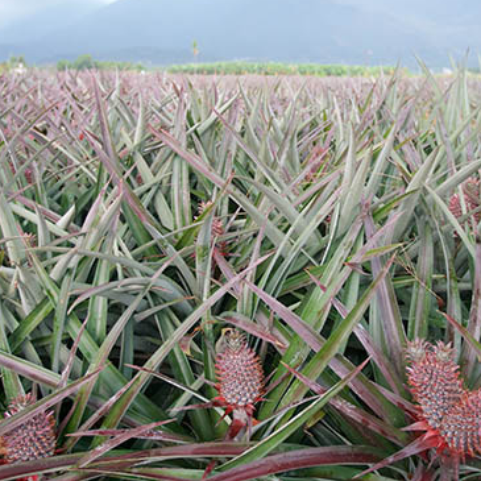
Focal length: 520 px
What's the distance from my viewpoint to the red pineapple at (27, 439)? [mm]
765 mm

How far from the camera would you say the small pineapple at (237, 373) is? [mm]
809 mm

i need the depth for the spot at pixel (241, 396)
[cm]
81.9 cm

